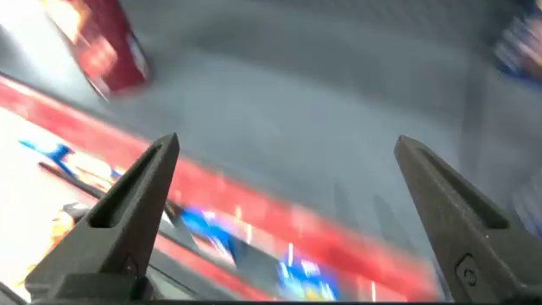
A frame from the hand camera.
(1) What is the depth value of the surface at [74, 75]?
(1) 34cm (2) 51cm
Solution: 1
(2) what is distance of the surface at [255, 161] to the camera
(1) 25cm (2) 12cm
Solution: 1
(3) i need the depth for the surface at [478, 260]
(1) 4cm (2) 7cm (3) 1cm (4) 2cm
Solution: 2
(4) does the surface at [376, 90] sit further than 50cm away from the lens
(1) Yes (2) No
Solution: 2
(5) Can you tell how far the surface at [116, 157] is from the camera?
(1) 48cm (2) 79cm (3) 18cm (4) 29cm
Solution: 4
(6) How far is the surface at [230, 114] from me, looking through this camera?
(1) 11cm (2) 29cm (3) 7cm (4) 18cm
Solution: 2
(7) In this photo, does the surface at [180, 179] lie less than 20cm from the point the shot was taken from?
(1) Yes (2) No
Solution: 2
